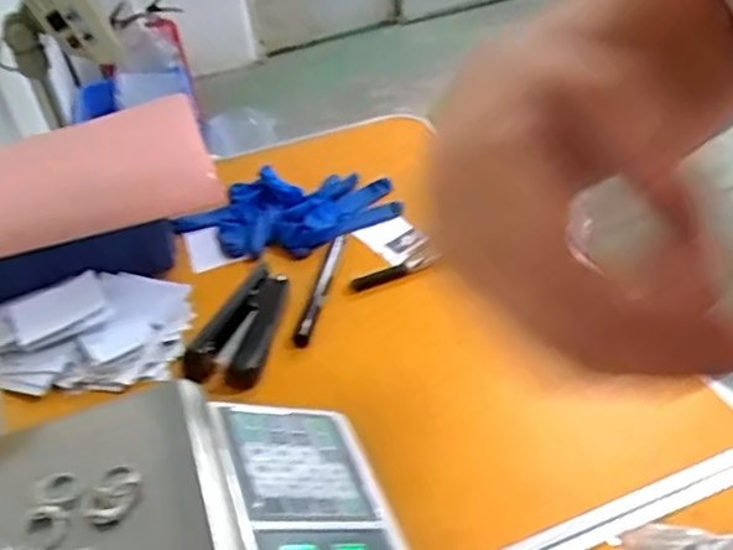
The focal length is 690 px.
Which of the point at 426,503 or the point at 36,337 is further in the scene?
the point at 36,337

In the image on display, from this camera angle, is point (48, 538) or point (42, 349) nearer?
point (48, 538)

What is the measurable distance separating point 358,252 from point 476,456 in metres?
0.229

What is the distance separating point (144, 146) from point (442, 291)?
419 mm

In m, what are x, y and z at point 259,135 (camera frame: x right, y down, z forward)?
(-0.298, -0.388, 1.931)

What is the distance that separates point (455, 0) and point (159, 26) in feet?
3.486

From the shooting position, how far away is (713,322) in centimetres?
15.6

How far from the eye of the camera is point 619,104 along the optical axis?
17.8 cm

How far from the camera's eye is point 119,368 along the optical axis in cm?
56.8

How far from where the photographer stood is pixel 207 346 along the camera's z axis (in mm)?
564

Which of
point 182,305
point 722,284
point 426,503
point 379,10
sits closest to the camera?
point 722,284

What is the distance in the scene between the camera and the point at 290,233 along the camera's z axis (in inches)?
27.60

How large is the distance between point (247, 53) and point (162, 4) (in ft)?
2.195

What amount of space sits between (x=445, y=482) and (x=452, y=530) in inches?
1.35

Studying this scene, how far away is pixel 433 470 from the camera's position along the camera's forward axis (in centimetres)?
52.1

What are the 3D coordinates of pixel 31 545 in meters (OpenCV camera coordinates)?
(-0.160, 0.129, 0.331)

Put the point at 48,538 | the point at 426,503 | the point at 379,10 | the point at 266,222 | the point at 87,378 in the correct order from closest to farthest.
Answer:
1. the point at 48,538
2. the point at 426,503
3. the point at 87,378
4. the point at 266,222
5. the point at 379,10

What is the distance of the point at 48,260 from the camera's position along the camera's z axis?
622mm

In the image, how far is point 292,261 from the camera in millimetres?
672

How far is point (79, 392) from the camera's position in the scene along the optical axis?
56.6cm

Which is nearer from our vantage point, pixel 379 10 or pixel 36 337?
pixel 36 337

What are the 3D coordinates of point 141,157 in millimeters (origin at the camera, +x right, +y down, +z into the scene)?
(-267, -139, 824)

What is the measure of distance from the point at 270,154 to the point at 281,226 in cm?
18.2
